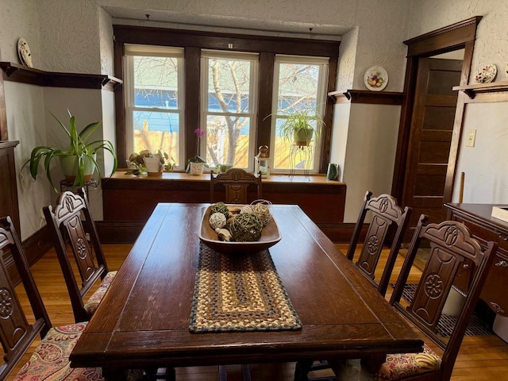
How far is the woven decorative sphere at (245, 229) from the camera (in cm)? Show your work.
Endpoints: (228, 226), (263, 226)
Actual span ~ 13.9 cm
Span in the image = 263 - 228 = 35 px
Focal length ~ 360 px
Distance = focal length * actual span / span in the image = 360 * 13.9 / 35 = 143.0 cm
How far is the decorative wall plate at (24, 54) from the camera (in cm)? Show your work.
Endpoints: (21, 37), (26, 67)
Actual span ~ 24.2 cm
Span in the image = sqrt((26 - 21)**2 + (67 - 37)**2) = 30 px
Distance = focal length * actual span / span in the image = 360 * 24.2 / 30 = 290.4 cm
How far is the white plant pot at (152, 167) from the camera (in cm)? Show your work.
Endpoints: (152, 156), (152, 176)
Actual span ~ 20.5 cm
Span in the image = 176 - 156 = 20 px
Distance = focal length * actual span / span in the image = 360 * 20.5 / 20 = 369.0 cm
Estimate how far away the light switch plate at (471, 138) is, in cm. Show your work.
Endpoints: (472, 129), (470, 147)
Actual span ~ 13.7 cm
Span in the image = sqrt((472 - 470)**2 + (147 - 129)**2) = 18 px
Distance = focal length * actual span / span in the image = 360 * 13.7 / 18 = 274.0 cm
